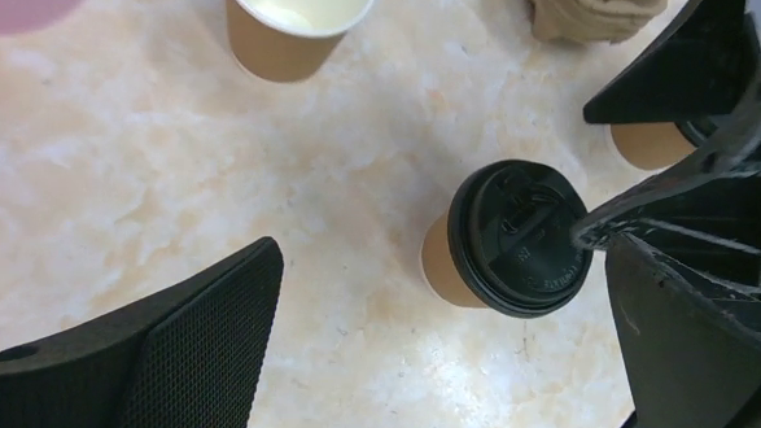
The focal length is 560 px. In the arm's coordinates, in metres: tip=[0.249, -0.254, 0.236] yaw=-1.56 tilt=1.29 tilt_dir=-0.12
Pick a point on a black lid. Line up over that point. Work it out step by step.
Black lid: pixel (516, 208)
Going straight down, the gripper lands at: (300, 336)
Gap right in the image ~ 0.100 m
Gap up in the image ~ 0.065 m
Image right, in the arm's axes = (cos(yaw), sin(yaw)) = (cos(-1.56), sin(-1.56)) = (0.011, -1.000)
Image up, in the arm's axes = (-sin(yaw), cos(yaw)) = (1.000, 0.011)
Move = gap right * image right + gap up * image up = 0.100 * (0.011, -1.000) + 0.065 * (1.000, 0.011) = (0.066, -0.099) m
New position = tip + move = (0.249, -0.254) + (0.066, -0.099) = (0.315, -0.353) m
Length of the move = sqrt(0.066**2 + (-0.099)**2) = 0.119 m
Already lined up (within 0.02 m)? 0.119 >= 0.02, so no
